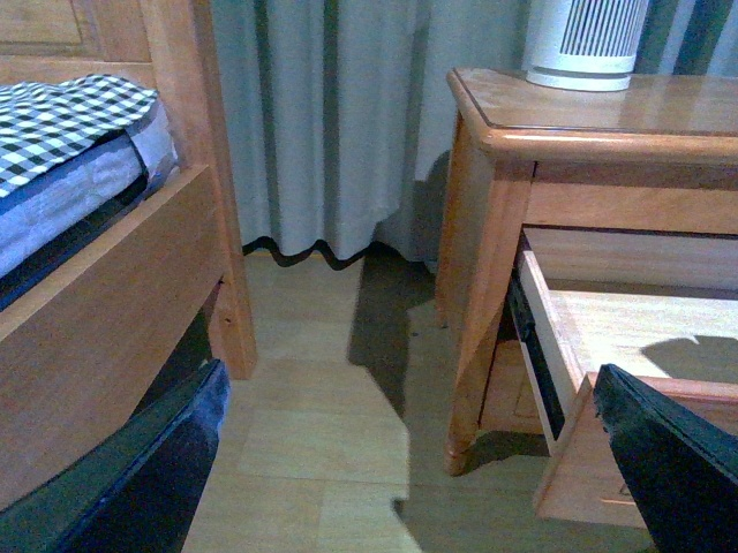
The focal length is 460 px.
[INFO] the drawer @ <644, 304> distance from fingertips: 41.9 cm
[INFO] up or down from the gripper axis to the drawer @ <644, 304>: down
